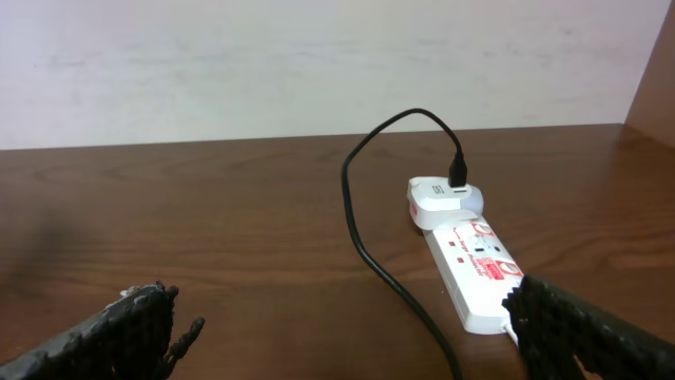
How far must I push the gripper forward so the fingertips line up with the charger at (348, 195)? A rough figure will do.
0.33 meters
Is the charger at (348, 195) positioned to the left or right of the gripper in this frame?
right
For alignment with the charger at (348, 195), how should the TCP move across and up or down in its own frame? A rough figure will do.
0.02 meters right; 0.12 meters down
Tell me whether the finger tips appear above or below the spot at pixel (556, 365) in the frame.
above
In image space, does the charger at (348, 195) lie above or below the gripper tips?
above
